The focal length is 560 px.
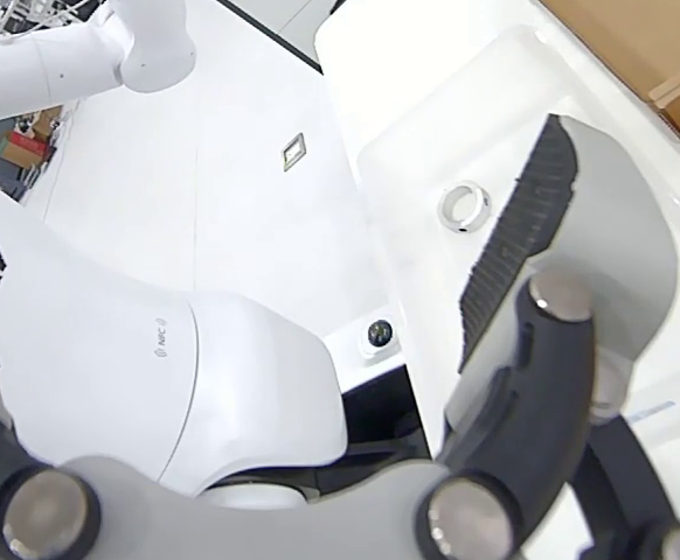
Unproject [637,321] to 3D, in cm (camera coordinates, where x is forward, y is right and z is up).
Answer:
(8.4, 4.0, -0.6)

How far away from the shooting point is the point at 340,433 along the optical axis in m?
0.65

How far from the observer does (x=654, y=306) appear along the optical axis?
0.08m

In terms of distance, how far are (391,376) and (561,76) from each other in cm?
58.7

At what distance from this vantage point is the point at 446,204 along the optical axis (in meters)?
0.56

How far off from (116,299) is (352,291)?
1294mm

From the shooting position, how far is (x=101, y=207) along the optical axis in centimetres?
365.4

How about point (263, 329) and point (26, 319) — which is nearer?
point (26, 319)

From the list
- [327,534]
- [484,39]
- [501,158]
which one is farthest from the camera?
[484,39]

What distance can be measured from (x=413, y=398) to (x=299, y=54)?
68.1 cm

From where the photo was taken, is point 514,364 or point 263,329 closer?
point 514,364

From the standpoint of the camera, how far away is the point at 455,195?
22.18 inches

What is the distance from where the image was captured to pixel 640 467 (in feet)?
0.28

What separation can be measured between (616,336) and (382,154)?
0.61 m

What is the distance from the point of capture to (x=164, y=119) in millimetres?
3545

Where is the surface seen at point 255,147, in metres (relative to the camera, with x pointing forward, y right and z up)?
(2.550, -0.433, 0.596)

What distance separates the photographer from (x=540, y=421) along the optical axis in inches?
2.79

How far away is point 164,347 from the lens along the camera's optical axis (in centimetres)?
51.4

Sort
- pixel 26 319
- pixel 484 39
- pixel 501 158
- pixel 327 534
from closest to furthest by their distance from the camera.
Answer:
pixel 327 534 < pixel 26 319 < pixel 501 158 < pixel 484 39

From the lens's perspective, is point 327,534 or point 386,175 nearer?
point 327,534

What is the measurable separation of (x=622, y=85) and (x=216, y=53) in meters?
3.22

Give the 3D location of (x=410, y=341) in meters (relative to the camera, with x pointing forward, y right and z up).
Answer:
(0.568, 0.057, -0.057)

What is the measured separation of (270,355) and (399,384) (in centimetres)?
43.2
